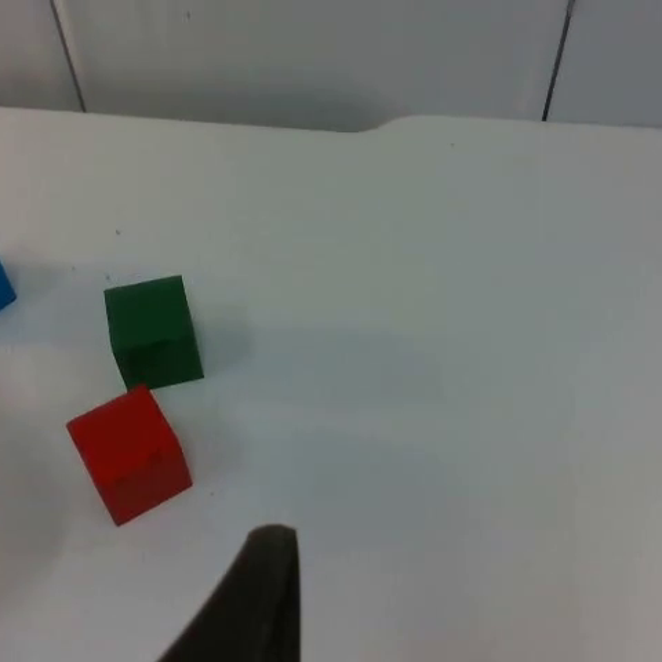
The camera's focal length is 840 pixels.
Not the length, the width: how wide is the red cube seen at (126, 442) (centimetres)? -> 4.8 cm
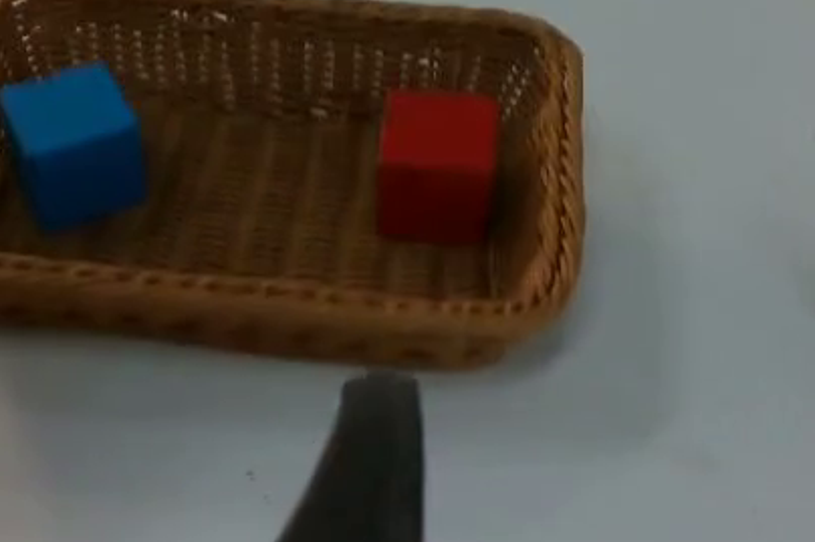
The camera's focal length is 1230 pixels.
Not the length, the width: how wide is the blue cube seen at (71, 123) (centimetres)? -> 5.4 cm
